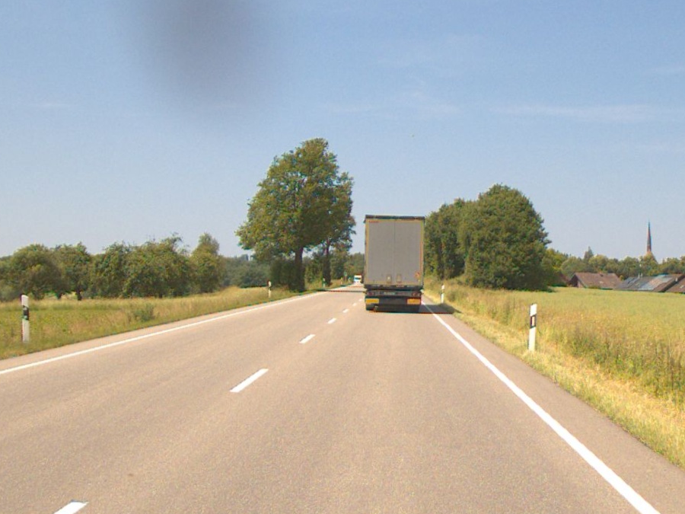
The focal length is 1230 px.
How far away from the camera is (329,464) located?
10.1m

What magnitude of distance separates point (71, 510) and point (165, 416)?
5.33 metres

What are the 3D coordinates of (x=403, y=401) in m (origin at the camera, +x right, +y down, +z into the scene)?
(0.76, 1.72, 15.25)

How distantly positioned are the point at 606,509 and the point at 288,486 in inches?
92.4

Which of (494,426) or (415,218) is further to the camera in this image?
(415,218)

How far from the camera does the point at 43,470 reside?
9.81 metres

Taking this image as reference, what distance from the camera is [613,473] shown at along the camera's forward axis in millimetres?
9684

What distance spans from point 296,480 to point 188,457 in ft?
5.23

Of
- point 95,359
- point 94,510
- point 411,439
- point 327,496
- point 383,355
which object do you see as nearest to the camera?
point 94,510

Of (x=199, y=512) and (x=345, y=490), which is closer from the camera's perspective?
(x=199, y=512)

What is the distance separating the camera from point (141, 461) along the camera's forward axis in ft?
33.8

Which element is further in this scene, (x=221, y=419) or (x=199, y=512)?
(x=221, y=419)

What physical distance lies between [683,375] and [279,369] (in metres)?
6.41

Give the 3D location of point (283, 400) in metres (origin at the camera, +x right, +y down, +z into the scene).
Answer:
(-0.73, 1.70, 15.25)

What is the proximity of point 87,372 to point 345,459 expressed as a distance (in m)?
9.52

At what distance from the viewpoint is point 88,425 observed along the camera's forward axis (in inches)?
504

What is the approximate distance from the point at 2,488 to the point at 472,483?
341cm

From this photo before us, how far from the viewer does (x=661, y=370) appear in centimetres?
2029

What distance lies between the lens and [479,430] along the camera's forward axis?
1241 cm

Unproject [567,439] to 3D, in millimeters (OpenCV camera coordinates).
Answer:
(2154, 1670, 11664)

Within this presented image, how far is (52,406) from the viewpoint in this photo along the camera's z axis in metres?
14.6

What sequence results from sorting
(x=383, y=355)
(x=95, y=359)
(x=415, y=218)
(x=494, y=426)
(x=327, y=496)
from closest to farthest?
(x=327, y=496) < (x=494, y=426) < (x=95, y=359) < (x=383, y=355) < (x=415, y=218)

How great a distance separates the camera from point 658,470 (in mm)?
9860
